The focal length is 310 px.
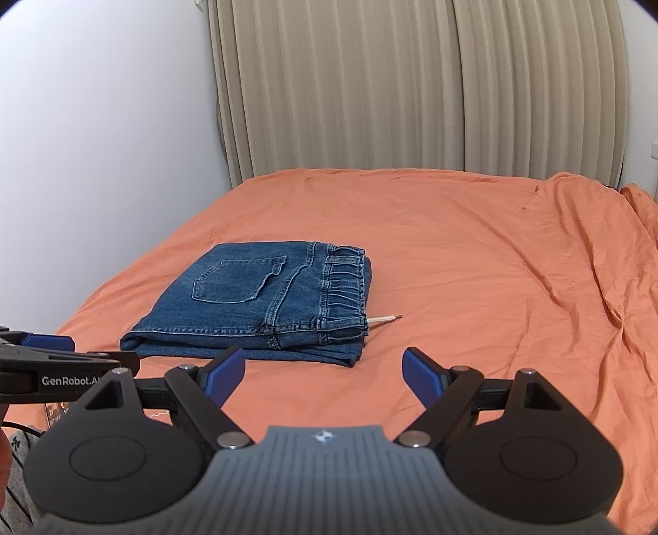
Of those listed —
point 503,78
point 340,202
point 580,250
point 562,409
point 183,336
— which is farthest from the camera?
point 503,78

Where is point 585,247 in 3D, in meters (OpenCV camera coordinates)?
(0.584, -0.077, 0.519)

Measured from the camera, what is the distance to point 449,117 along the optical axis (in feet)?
4.18

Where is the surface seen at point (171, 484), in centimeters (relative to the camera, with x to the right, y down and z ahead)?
(-3.0, 3.8, 4.2)

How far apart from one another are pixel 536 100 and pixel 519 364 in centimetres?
154.6

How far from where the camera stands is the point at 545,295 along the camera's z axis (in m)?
0.42

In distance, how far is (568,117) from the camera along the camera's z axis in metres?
1.08

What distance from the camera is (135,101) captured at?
92.8 cm

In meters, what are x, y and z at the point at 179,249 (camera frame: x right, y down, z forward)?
(-0.319, -0.065, 0.583)

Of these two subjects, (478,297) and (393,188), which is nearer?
(478,297)

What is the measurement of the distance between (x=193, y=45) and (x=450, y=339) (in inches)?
70.32

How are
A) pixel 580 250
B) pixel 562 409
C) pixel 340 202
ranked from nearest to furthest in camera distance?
pixel 562 409, pixel 580 250, pixel 340 202

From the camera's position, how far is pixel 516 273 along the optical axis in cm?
47.1

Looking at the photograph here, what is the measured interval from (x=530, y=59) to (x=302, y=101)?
125.4 cm

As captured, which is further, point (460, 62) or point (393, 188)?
point (460, 62)

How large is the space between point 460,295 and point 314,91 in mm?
1358

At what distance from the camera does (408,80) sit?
123.3 cm

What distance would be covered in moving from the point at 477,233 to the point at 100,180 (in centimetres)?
124.8

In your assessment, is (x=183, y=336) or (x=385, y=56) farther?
(x=385, y=56)

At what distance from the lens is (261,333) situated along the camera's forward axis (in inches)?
14.07

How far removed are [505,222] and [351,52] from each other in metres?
1.18

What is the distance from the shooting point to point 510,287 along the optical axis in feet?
1.47

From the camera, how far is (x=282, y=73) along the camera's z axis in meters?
1.30
